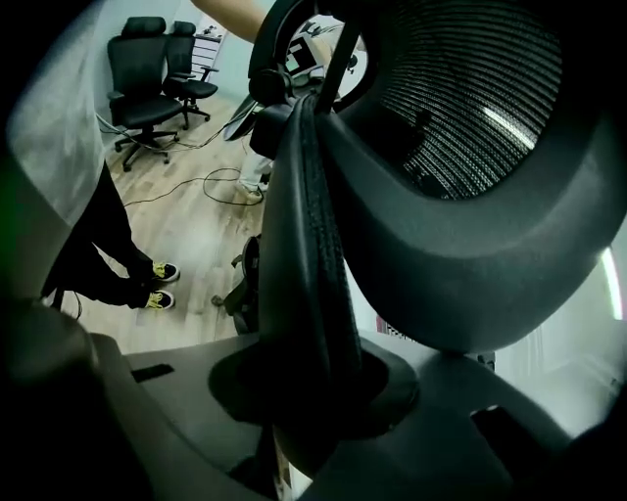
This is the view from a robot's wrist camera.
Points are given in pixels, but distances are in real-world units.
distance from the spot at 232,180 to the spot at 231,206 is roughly three hundred twenty-two millimetres
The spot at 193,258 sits eight hundred fourteen millimetres from the camera.
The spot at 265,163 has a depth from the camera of nine hundred ninety-six millimetres.
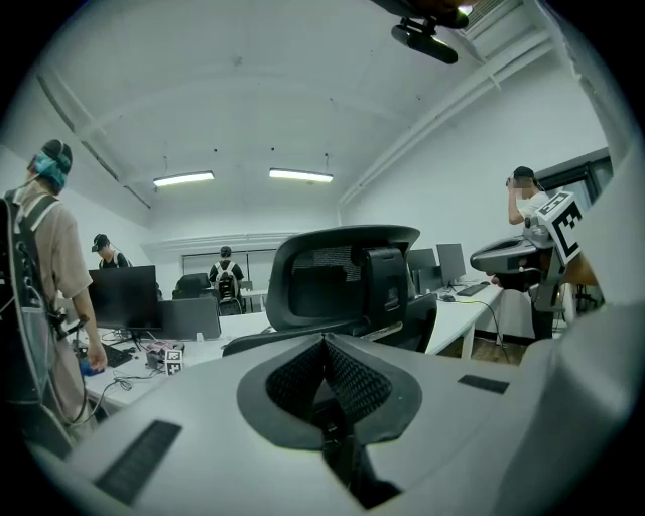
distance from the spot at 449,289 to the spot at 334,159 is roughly three thousand one hundred ninety-one millimetres
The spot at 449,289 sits one thousand two hundred thirty-nine millimetres from the camera.
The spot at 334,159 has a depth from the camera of two thousand nine hundred eighty-five millimetres.
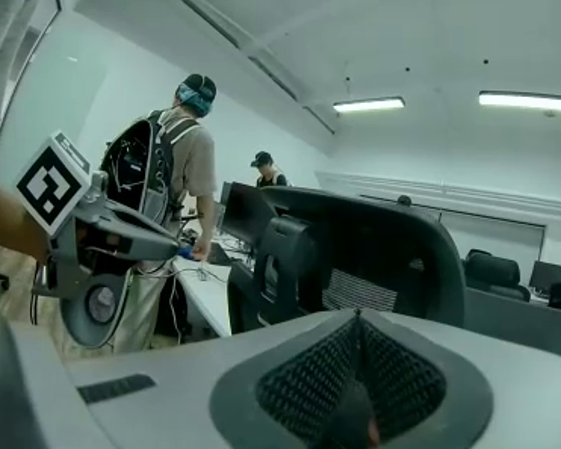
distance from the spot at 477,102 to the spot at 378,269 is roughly three thousand seven hundred thirty-three millimetres
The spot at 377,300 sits two hundred twenty-eight millimetres from the camera.
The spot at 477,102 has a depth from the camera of two thousand one hundred sixty-three millimetres.
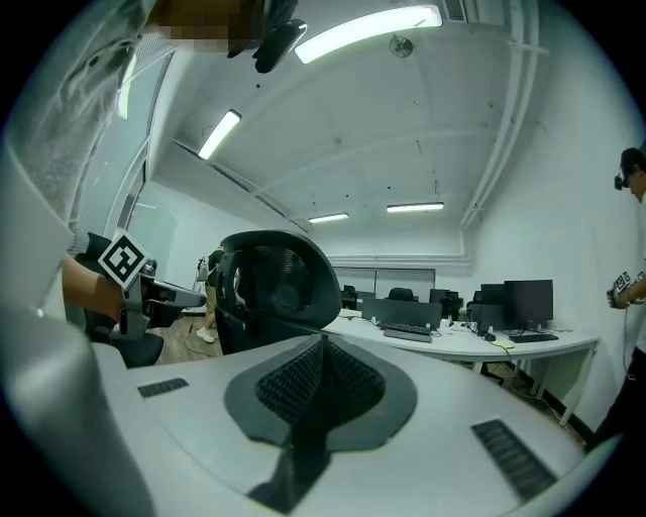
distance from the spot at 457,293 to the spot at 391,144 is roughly three thousand four hundred eighty-three millimetres
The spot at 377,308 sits one thousand five hundred sixty-one millimetres from the camera.
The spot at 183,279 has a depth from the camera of two thousand five hundred nine millimetres.
